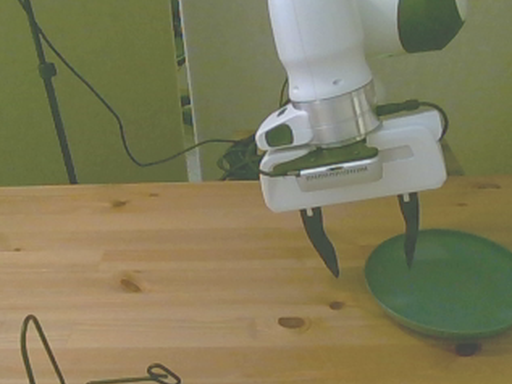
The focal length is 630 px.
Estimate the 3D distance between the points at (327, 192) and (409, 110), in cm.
12.3
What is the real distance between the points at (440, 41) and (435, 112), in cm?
7.2
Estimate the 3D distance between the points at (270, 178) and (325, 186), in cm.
6.1
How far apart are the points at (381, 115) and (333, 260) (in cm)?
18.3
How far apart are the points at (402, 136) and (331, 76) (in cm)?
9.8
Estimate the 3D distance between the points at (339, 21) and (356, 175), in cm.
16.2
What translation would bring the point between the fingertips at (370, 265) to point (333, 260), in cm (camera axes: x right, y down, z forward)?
-4.4, -0.6, -0.2
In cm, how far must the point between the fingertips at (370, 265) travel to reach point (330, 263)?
4.7
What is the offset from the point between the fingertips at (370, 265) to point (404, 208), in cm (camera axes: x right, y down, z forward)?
2.7, -6.5, -5.6
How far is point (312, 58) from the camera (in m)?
0.600
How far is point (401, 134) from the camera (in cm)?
64.0
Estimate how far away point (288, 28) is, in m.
0.595
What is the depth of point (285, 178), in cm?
69.5
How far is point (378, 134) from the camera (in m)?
0.646
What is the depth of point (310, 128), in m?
0.636
